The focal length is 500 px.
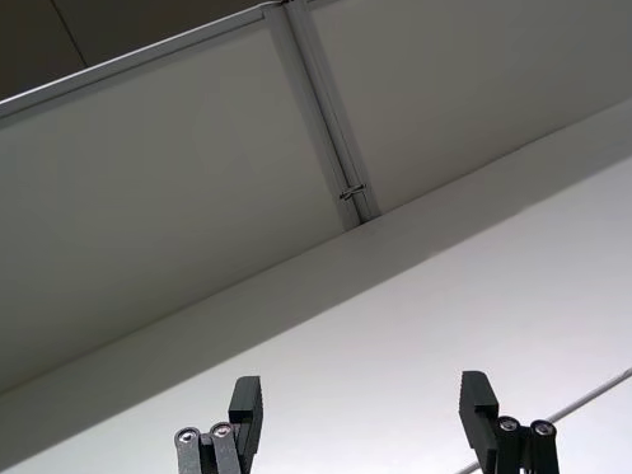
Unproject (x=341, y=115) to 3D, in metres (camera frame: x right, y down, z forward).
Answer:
(0.034, -0.160, 0.656)

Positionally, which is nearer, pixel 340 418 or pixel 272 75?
pixel 340 418

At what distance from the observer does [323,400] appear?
426 millimetres

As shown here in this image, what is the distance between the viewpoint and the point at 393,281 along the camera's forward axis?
20.83 inches

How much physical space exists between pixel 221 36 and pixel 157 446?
44.3 cm

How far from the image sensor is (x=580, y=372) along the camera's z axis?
1.130ft

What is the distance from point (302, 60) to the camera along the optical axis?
0.619 m

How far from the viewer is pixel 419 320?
1.509ft

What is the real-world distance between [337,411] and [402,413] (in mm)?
57

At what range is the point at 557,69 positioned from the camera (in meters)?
0.742

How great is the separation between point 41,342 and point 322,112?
472 mm

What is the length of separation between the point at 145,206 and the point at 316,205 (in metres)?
0.226

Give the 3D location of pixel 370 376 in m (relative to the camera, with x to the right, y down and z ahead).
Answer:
(0.047, 0.120, 0.426)

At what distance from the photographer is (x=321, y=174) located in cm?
69.3

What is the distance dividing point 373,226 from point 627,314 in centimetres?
34.4

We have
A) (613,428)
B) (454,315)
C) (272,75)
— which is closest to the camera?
(613,428)

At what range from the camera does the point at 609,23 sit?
2.430 feet

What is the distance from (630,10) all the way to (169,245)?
0.771m

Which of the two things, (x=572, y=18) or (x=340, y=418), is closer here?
(x=340, y=418)

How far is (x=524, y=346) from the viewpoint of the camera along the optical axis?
38.5 centimetres

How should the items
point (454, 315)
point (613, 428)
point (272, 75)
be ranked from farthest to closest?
point (272, 75), point (454, 315), point (613, 428)

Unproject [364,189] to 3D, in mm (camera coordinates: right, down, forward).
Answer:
(68, -66, 703)

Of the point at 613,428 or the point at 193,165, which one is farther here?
the point at 193,165
